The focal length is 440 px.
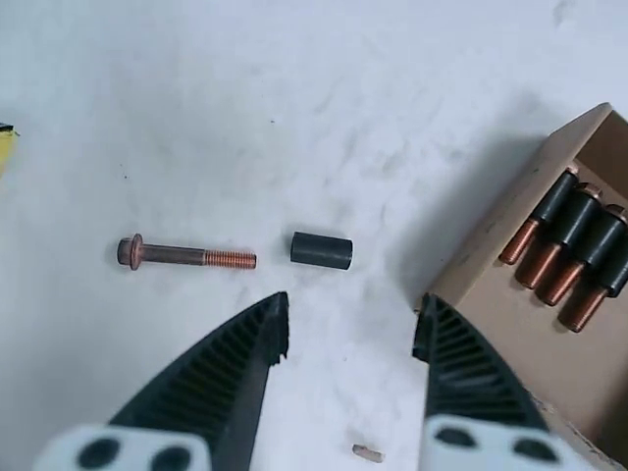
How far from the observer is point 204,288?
255mm

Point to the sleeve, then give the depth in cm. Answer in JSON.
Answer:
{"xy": [322, 249], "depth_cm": 24.9}

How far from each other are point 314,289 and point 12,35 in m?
0.241

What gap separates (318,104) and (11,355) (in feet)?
0.741

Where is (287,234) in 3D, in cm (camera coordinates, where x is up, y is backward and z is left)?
(0.1, -26.3, 2.2)

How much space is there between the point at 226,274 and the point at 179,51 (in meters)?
0.141

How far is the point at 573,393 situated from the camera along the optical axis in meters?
0.264

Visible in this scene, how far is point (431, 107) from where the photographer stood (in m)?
0.282

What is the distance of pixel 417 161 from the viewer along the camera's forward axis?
0.276 metres

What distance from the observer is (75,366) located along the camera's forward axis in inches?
9.59

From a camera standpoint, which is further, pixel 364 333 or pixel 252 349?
pixel 364 333

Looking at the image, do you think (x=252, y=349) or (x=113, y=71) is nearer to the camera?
(x=252, y=349)

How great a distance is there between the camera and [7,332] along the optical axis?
0.243m

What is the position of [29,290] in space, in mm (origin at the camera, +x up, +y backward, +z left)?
(-31, -247, 164)

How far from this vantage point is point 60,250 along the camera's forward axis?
25.2 cm

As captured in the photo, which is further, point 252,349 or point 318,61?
point 318,61

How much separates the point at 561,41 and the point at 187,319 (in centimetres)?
29.9

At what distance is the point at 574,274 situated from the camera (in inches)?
10.30
